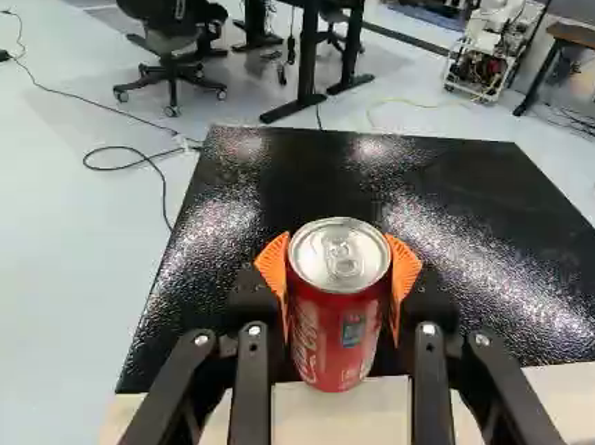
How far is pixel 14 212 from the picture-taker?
54.62 inches

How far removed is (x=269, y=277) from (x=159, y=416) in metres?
0.057

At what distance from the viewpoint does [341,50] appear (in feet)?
9.615

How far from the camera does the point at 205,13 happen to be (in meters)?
1.807

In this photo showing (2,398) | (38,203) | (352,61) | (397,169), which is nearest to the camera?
(397,169)

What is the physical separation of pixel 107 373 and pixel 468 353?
1091 millimetres

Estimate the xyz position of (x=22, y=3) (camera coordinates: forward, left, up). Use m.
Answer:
(3.272, 2.617, 2.100)

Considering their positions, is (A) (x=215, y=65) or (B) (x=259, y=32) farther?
(B) (x=259, y=32)

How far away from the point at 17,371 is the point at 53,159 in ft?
3.317

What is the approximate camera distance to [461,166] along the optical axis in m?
0.420

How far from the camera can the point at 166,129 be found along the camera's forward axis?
6.140 ft

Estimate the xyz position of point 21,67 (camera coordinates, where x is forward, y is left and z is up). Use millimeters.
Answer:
(2295, 1799, 1025)

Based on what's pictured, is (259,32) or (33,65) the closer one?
(33,65)

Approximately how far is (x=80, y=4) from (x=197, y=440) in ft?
14.817

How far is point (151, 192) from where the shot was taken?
150.8 cm

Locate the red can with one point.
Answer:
(338, 333)

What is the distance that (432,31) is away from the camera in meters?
3.633

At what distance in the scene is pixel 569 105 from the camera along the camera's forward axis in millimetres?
2527
